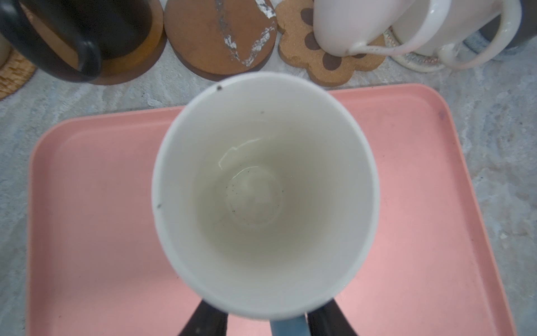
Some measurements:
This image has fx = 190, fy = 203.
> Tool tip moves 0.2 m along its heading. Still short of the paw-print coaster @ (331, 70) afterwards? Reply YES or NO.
NO
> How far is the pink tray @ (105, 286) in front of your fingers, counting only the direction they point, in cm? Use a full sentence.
In the gripper's forward direction, the gap from the tips to the pink tray @ (105, 286) measures 3 cm.
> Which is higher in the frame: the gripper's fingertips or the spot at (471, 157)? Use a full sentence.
In the frame, the spot at (471, 157) appears higher than the gripper's fingertips.
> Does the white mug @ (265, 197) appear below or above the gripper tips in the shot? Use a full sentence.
The white mug @ (265, 197) appears above the gripper tips in the shot.
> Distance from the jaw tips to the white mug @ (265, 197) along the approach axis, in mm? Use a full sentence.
For the fingertips to be even with the white mug @ (265, 197), the arm must advance 74 mm.
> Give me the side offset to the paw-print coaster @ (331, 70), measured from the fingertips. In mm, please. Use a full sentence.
The side offset from the fingertips to the paw-print coaster @ (331, 70) works out to 69 mm to the right.
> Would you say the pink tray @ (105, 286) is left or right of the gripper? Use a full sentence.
Horizontally, the pink tray @ (105, 286) is offset from the gripper to the left.
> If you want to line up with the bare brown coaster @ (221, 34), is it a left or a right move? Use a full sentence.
Relative to my fingers, the bare brown coaster @ (221, 34) is on my left.
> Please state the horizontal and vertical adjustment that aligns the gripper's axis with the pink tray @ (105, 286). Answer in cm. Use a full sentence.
In the end effector's frame, pointing the fingers straight at the pink tray @ (105, 286) calls for a shift of 13 cm to the left and 5 cm down.
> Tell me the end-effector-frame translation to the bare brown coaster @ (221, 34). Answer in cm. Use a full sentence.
Measured from the fingertips in gripper coordinates, the bare brown coaster @ (221, 34) lies 4 cm to the left, 12 cm up and 16 cm forward.
